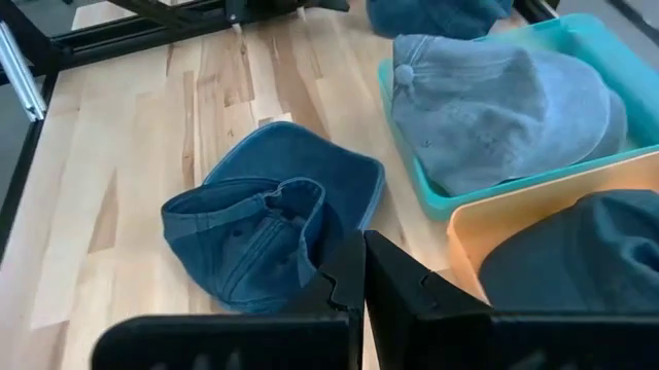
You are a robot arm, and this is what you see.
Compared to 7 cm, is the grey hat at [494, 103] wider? Yes
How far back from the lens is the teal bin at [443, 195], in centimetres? The camera is 31.3 cm from the teal bin at [443, 195].
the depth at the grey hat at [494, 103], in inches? Maybe 11.6 in.
